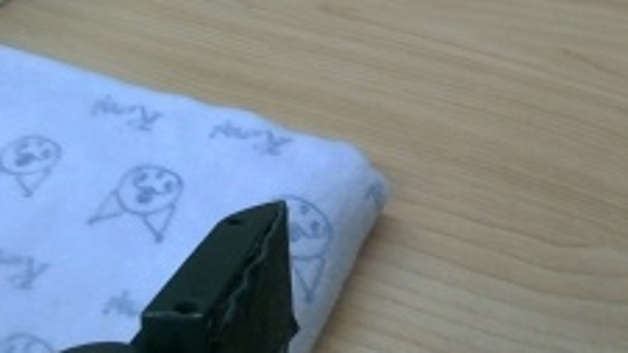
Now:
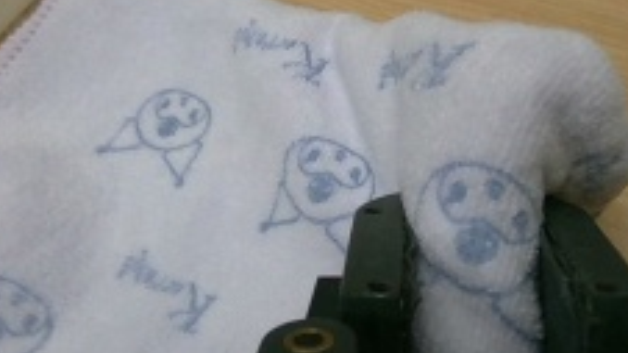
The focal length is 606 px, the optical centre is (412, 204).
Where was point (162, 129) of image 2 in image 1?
[19, 161]
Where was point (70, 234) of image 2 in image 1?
out of view
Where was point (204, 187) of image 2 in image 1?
[42, 201]
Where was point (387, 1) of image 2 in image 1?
[202, 89]
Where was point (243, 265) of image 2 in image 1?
[68, 249]
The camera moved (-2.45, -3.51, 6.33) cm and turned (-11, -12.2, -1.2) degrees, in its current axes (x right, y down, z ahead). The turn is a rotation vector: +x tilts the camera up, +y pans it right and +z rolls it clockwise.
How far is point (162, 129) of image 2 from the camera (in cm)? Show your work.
Same point in image 1: (19, 161)
Lens distortion: small
Corrected for the turn = (19, 161) rotated by (11, 12.2, 1.2) degrees = (175, 45)
Disparity in y = 45 - 129 = -84 px
Pixels from centre = 45 - 204 = -159 px
Depth = (focal length * move down - pixels from centre * move ahead) / disparity = (606 * (-3.51) - (-159) * 6.33) / (-84) = (-2127.06 - (-1006.47)) / (-84) = -1120.59 / (-84) = 13.3 cm
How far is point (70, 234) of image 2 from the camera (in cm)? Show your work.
Same point in image 1: out of view, so can't triangulate
Depth ~ 11.7 cm
